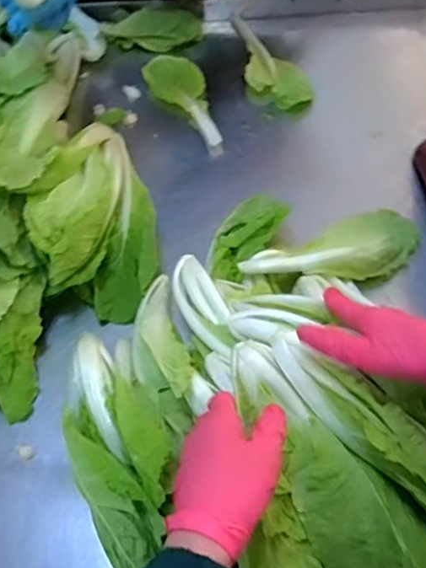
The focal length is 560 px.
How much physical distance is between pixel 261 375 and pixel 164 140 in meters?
0.45

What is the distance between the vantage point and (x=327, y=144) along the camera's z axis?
2.535 ft

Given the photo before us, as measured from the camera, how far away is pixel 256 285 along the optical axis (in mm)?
625

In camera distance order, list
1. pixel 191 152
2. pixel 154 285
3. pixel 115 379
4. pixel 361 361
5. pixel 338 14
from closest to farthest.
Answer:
pixel 361 361, pixel 115 379, pixel 154 285, pixel 191 152, pixel 338 14

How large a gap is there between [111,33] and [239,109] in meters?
0.25

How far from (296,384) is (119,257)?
0.975 ft

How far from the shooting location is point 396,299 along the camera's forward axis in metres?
0.64

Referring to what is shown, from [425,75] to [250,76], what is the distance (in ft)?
0.87

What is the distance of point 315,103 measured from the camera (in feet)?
2.66

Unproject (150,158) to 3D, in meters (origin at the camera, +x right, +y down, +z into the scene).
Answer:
(-0.089, -0.178, 0.797)

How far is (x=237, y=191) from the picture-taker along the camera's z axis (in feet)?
2.48

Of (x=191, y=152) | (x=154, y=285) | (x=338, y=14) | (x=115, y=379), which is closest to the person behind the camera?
(x=115, y=379)

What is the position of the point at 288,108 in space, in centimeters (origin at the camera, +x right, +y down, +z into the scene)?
(10.7, -25.1, 80.8)

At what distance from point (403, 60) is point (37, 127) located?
557mm

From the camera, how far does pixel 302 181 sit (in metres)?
0.75

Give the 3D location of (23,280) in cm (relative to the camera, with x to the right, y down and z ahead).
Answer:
(-20.4, -0.4, 60.0)

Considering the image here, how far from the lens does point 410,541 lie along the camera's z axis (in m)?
0.44

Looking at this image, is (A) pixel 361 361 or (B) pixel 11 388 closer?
(A) pixel 361 361

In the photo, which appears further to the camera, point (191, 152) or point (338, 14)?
point (338, 14)

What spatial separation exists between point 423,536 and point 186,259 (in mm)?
345

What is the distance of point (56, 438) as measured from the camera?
1.895ft

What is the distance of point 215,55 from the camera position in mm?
878
